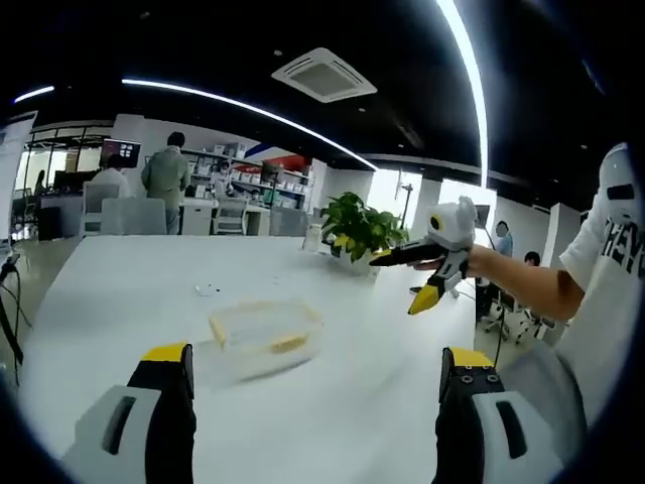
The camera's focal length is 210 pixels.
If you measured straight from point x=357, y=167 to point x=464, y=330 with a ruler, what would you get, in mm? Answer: 6690
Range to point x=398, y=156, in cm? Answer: 508.1
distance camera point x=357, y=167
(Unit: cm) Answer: 649.1
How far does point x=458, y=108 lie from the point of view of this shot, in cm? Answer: 207.3
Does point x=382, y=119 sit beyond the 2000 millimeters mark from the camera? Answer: yes
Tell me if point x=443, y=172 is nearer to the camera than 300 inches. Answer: yes
